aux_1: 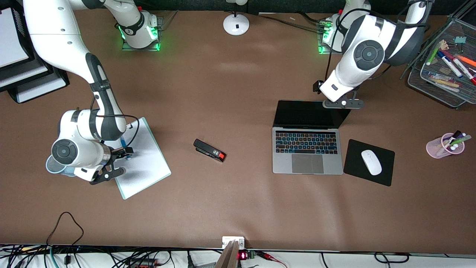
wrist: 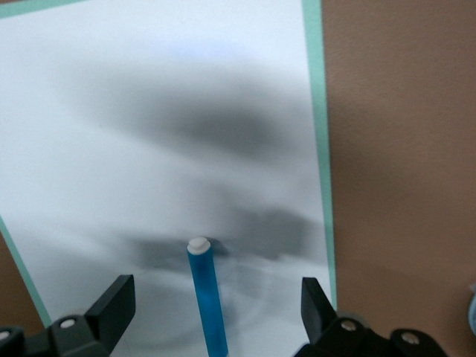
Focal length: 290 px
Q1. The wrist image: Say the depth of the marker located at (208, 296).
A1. 7.6 inches

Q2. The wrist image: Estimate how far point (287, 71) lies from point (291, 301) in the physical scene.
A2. 6.2 inches

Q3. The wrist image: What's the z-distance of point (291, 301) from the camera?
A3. 8.3 inches

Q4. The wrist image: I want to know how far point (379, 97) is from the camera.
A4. 6.6 inches

